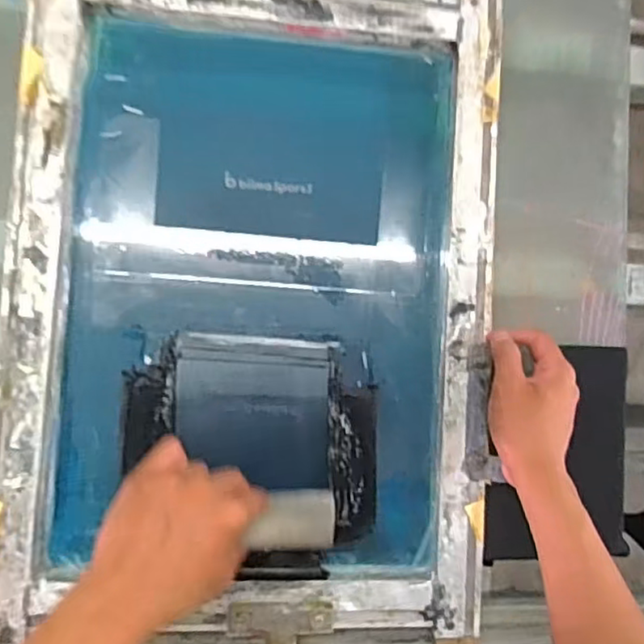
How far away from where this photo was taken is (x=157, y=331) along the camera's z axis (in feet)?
1.805

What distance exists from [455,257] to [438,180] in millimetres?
75

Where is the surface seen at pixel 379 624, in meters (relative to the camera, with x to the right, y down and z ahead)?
(0.051, 0.247, 0.505)

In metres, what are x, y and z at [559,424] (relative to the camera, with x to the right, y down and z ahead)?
(0.180, 0.077, 0.446)

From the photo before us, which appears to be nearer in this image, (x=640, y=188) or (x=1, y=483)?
(x=1, y=483)

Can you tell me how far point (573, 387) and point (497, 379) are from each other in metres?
0.060

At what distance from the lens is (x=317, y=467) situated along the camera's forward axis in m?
0.534

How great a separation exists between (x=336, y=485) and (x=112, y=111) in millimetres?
367

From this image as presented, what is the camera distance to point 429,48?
0.555 meters

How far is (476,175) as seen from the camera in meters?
0.532

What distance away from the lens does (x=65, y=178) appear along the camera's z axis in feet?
1.776

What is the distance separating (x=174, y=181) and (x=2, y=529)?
30.4cm

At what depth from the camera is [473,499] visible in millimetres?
511

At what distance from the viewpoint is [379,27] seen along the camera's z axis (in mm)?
544

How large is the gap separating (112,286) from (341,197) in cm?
20.6

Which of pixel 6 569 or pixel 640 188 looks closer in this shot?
pixel 6 569

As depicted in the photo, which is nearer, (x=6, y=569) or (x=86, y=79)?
(x=6, y=569)

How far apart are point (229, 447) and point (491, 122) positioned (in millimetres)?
359

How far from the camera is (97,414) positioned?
548mm

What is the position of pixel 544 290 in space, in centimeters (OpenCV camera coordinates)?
(20.5, -2.9, 54.6)

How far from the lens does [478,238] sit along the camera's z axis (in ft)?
1.731
